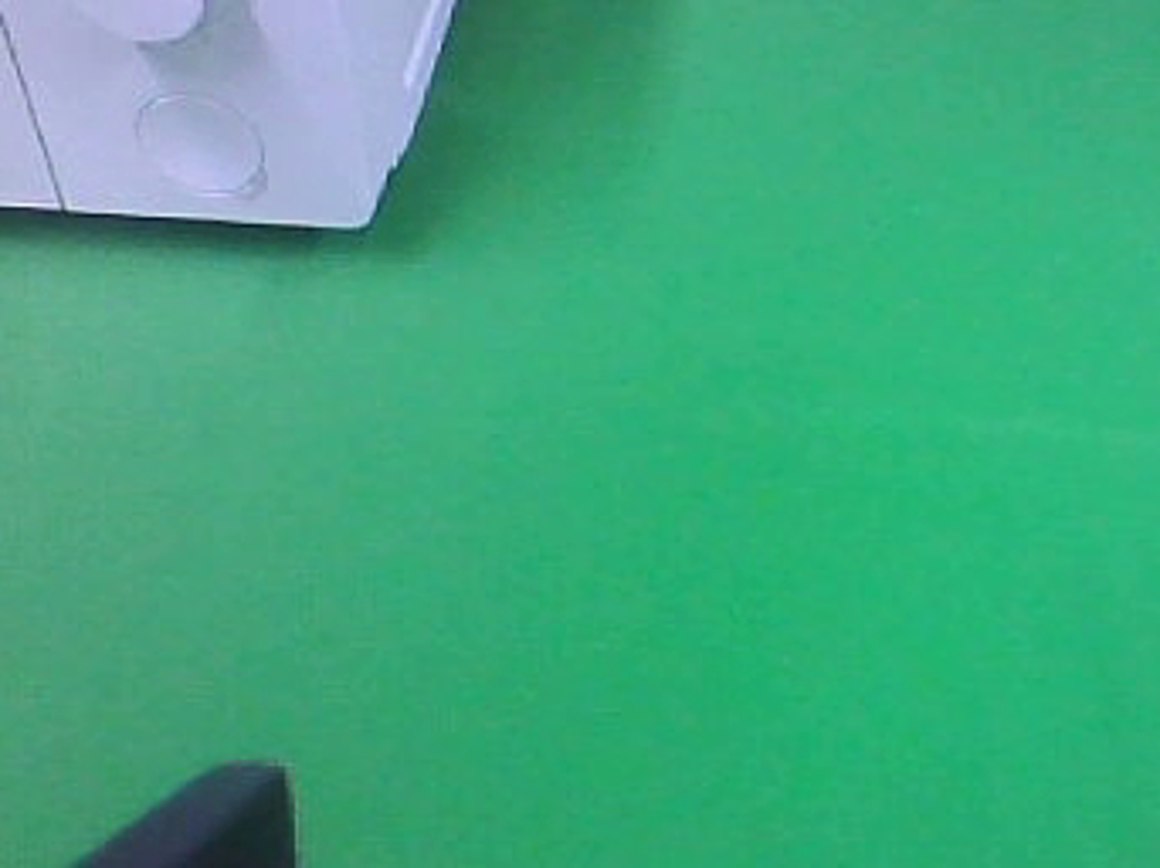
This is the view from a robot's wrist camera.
true width of the round button at (205, 144):
33 mm
